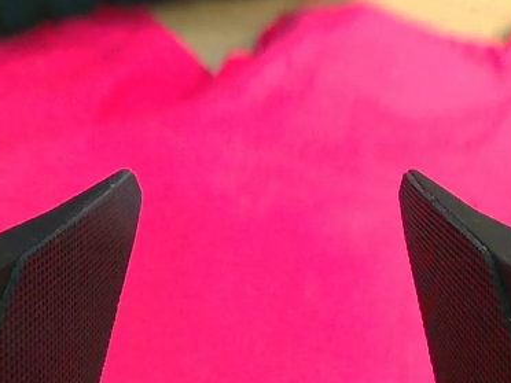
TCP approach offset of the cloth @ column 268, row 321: 2 cm
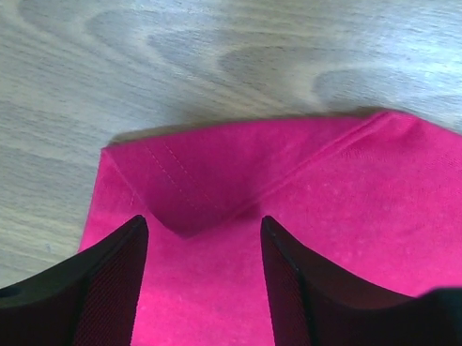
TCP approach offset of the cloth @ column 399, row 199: 1 cm
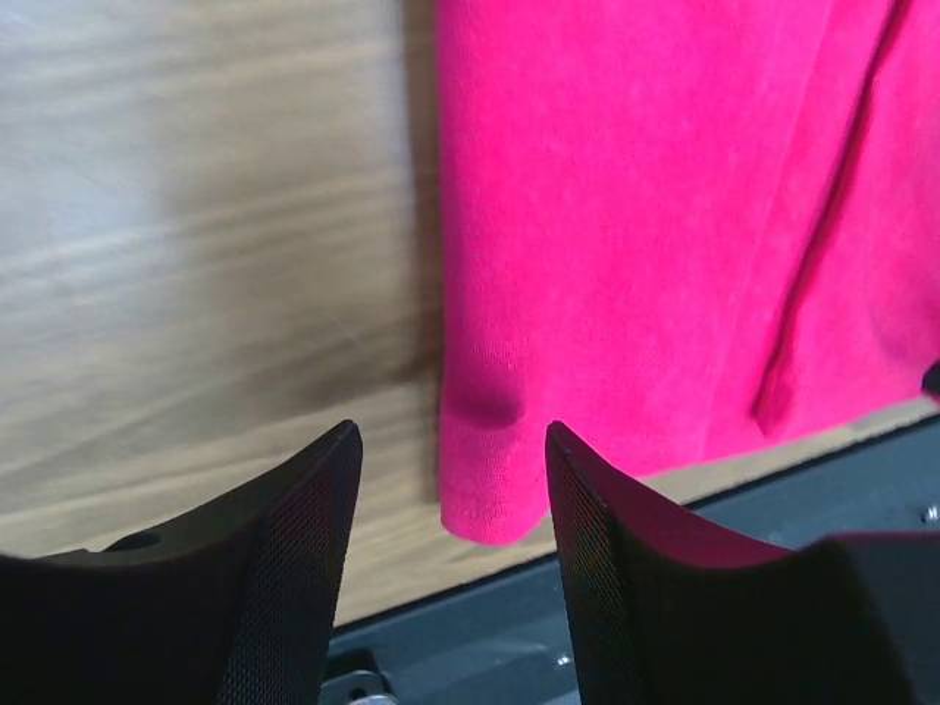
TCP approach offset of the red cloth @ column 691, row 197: 5 cm
